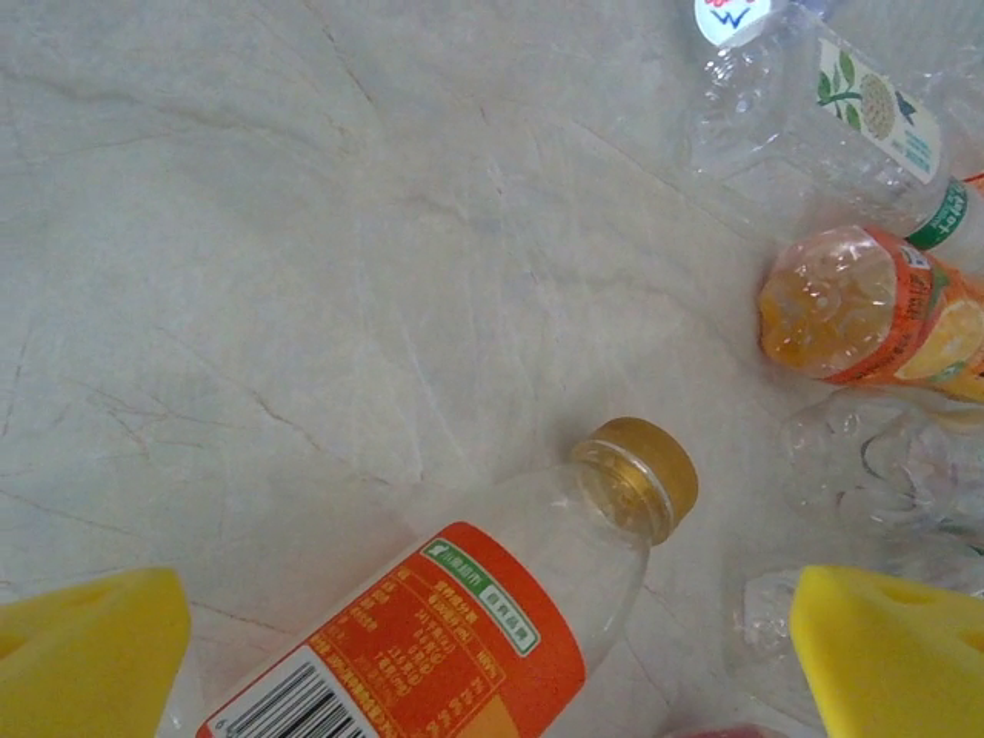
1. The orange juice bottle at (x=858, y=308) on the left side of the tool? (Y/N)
N
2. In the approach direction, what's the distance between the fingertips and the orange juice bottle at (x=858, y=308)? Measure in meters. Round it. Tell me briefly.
The orange juice bottle at (x=858, y=308): 0.15 m.
